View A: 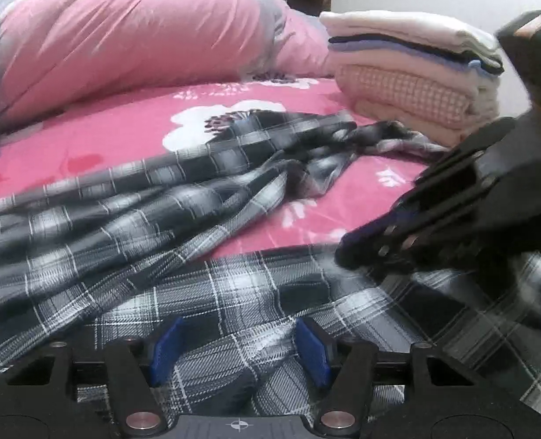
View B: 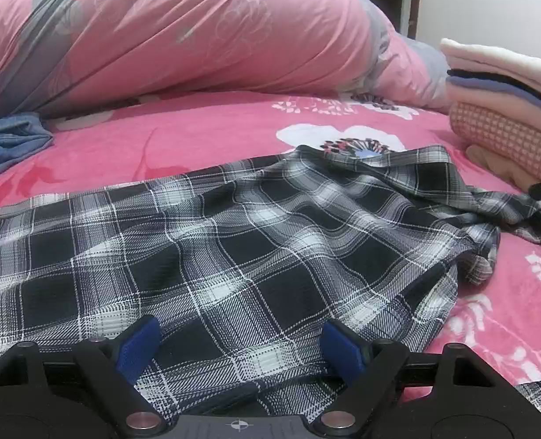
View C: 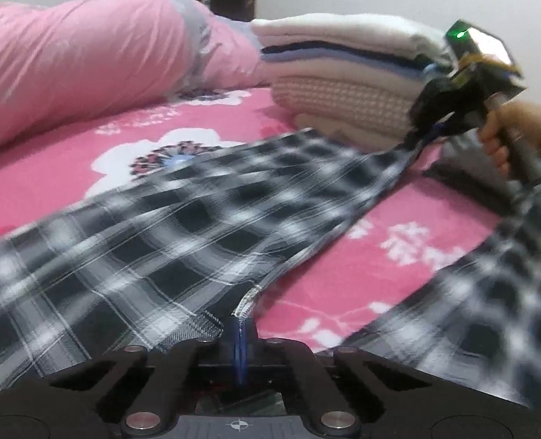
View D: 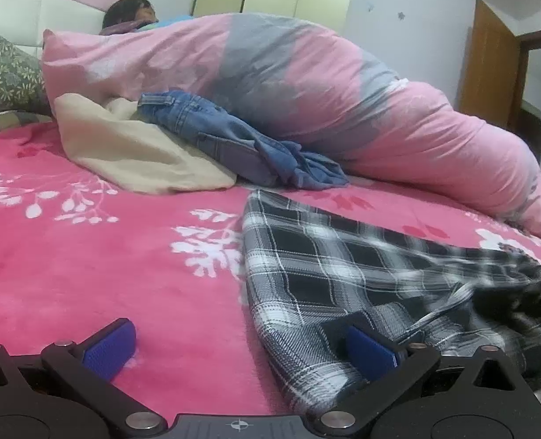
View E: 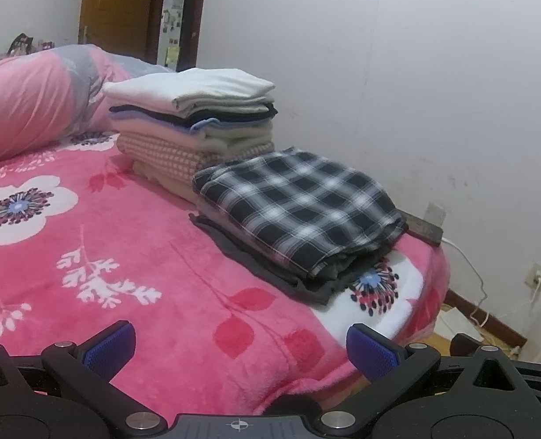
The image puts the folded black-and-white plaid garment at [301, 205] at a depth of four hundred fifty-six millimetres.
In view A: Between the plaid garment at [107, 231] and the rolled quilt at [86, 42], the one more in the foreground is the plaid garment.
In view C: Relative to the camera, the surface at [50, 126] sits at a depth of four hundred fifty-four millimetres.
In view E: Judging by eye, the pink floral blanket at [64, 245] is three hundred ninety-three millimetres from the camera.
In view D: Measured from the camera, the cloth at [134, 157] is three hundred seventy-nine millimetres away.
